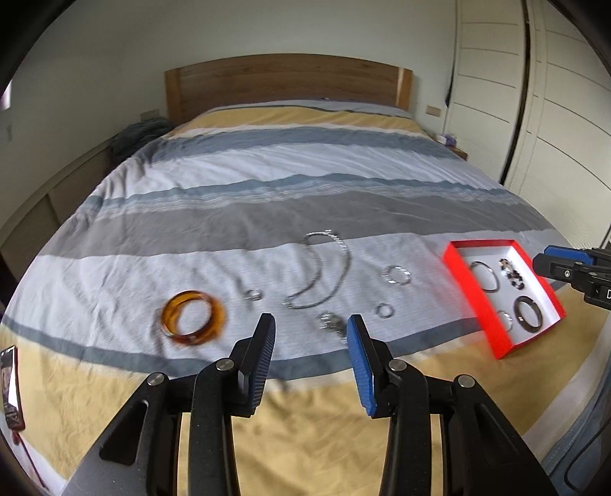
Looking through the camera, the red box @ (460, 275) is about 30.8 cm away.
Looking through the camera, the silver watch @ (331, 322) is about 26.3 cm away.
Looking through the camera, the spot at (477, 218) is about 46.6 cm away.
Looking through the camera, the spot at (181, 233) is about 37.5 cm away.
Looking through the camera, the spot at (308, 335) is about 25.0 cm away.
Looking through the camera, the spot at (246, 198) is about 47.5 cm away.
